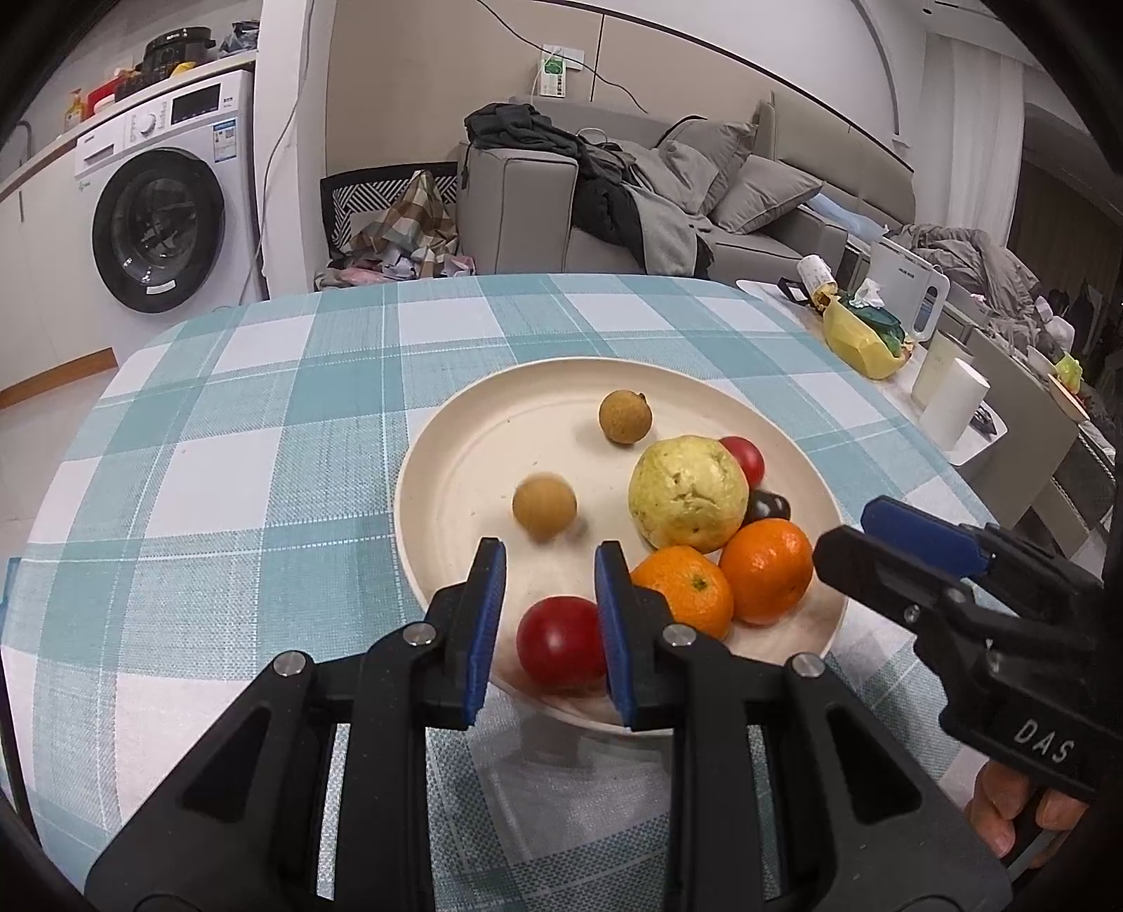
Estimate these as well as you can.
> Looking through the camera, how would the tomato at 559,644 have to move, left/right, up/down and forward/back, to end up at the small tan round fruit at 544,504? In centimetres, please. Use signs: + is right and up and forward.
(-0.6, +4.2, +6.0)
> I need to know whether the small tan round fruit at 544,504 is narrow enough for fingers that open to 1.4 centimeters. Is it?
No
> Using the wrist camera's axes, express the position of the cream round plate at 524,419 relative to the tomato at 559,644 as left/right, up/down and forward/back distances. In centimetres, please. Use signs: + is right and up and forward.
(-2.0, +8.5, +13.5)
